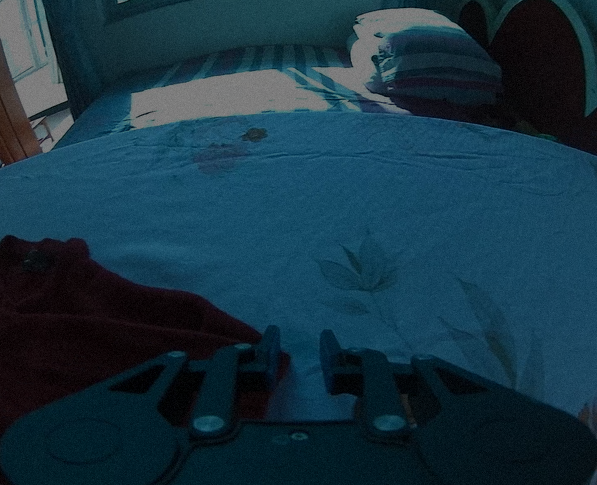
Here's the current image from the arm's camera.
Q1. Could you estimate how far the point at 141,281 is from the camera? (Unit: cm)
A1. 20.0

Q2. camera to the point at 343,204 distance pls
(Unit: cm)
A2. 24.6

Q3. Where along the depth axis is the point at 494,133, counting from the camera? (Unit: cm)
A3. 34.3

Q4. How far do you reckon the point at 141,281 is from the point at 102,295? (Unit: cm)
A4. 3.1

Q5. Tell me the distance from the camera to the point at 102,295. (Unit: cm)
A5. 17.9

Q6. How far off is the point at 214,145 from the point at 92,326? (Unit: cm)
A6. 23.3

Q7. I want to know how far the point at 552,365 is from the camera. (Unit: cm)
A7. 14.5

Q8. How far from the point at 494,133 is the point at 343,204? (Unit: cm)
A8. 28.4

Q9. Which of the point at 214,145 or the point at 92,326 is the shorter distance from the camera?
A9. point at 92,326

